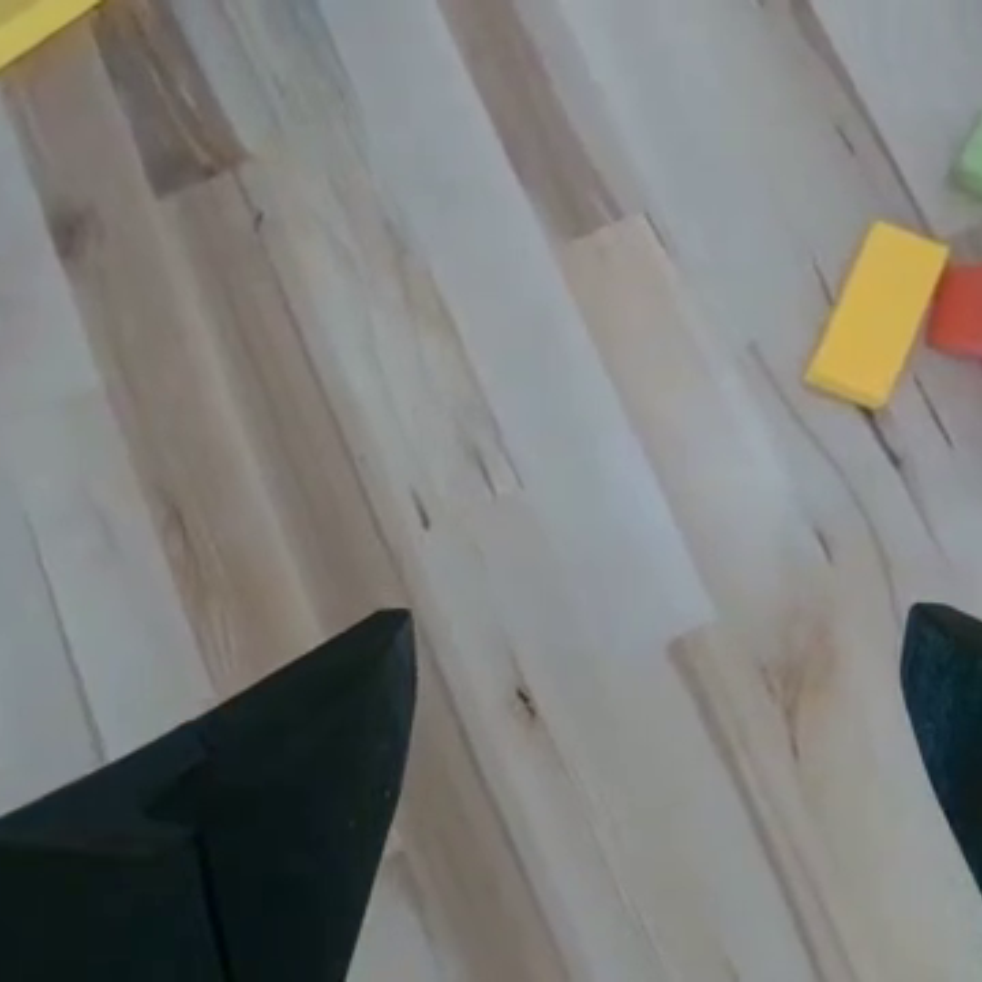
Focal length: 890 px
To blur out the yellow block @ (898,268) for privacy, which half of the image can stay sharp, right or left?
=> left
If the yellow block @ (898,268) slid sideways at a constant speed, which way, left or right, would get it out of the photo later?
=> left
